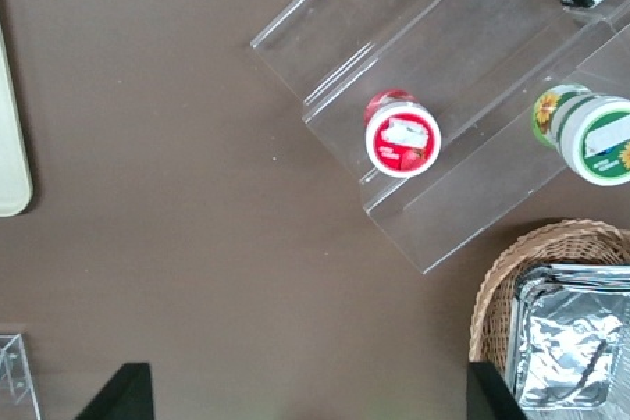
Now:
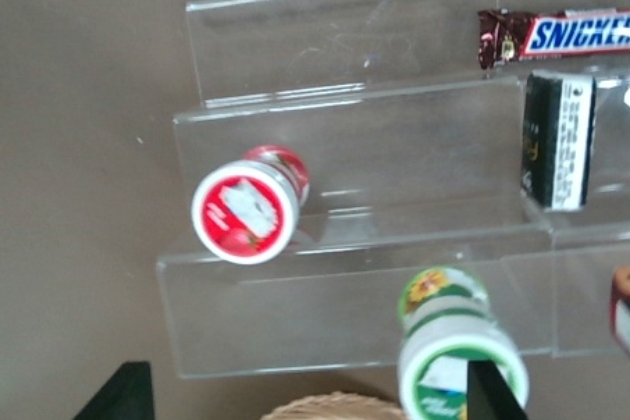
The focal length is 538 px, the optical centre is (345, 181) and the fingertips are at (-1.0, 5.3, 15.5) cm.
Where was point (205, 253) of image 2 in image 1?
[394, 182]
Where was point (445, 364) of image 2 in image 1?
[594, 135]
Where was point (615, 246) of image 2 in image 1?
out of view
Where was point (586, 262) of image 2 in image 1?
out of view
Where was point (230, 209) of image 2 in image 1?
[394, 143]
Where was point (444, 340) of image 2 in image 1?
[583, 123]
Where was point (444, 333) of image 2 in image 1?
[580, 120]
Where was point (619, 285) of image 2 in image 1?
out of view
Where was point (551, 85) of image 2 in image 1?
out of view
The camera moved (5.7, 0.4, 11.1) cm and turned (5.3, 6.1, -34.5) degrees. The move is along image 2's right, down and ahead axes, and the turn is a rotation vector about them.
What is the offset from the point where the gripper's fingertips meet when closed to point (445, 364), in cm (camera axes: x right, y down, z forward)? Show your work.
In image 1: (594, 135)
Lens distortion: small
Without the rotation = (594, 135) rotated by (-5.3, -6.1, 34.5) degrees = (501, 311)
Parallax in x = 501 - 445 = 56 px
Pixels from centre = 501 - 345 = 156 px
Depth = (focal length * move right - pixels from centre * move ahead) / parallax = (538 * 5.7 - 156 * 11.1) / 56 = (3066.6 - 1731.6) / 56 = 1335 / 56 = 23.8 cm
Right of the camera = (x - centre x) * depth / focal length = (445 - 345) * 23.8 / 538 = 4.4 cm
Down from the camera = (y - centre y) * depth / focal length = (364 - 181) * 23.8 / 538 = 8.1 cm
From the fingertips = (right, down, depth) - fingertips = (4.4, 8.1, 23.8) - (-1.0, 5.3, 15.5) = (5.4, 2.8, 8.3) cm
Between the fingers? no
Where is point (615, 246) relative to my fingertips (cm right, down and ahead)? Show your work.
In image 1: out of view, so can't triangulate
Depth by eye ≈ 30.5 cm
Right of the camera = (x - centre x) * depth / focal length = (615 - 345) * 30.5 / 538 = 15.3 cm
Down from the camera = (y - centre y) * depth / focal length = (246 - 181) * 30.5 / 538 = 3.7 cm
From the fingertips = (right, down, depth) - fingertips = (15.3, 3.7, 30.5) - (-1.0, 5.3, 15.5) = (16.3, -1.6, 15.0) cm
Between the fingers? no
